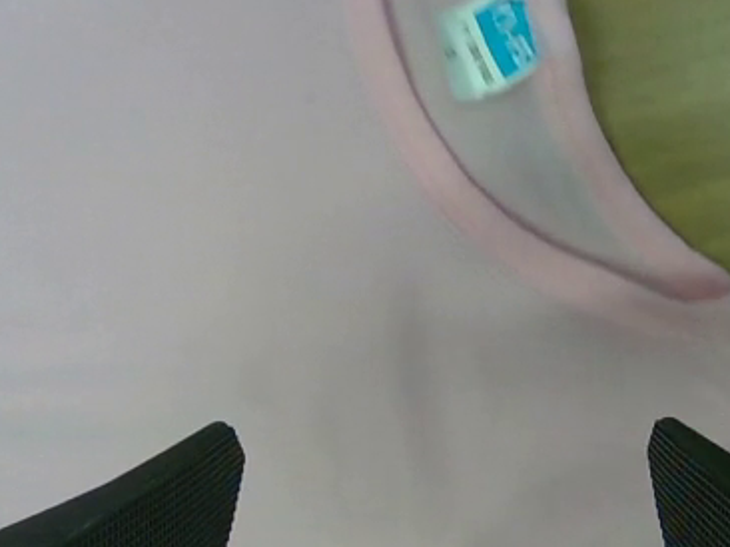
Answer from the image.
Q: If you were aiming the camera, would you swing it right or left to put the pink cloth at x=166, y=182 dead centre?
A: left
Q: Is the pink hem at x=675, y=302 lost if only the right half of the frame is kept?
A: no
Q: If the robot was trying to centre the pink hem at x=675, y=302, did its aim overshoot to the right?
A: no
